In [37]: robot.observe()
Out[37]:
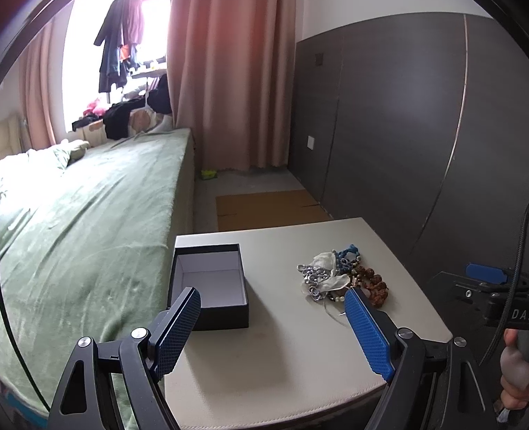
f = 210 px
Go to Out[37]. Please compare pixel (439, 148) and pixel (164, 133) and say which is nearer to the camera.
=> pixel (439, 148)
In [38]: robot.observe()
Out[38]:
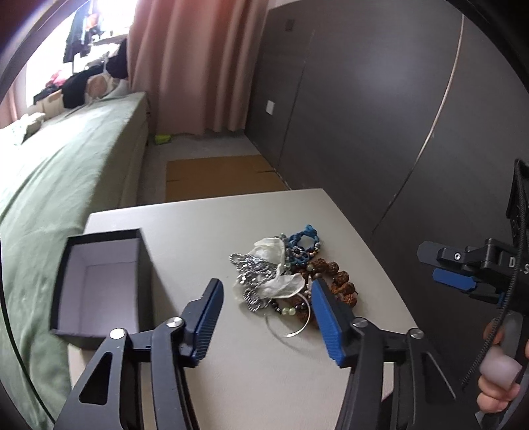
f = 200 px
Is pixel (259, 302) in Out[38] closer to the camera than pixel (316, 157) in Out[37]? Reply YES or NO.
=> YES.
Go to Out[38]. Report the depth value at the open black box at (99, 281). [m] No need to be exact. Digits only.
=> 0.2
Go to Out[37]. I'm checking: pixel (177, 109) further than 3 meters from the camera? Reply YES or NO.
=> NO.
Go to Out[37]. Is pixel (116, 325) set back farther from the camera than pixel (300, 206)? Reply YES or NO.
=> NO.
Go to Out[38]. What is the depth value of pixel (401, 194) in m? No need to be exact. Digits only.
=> 0.5
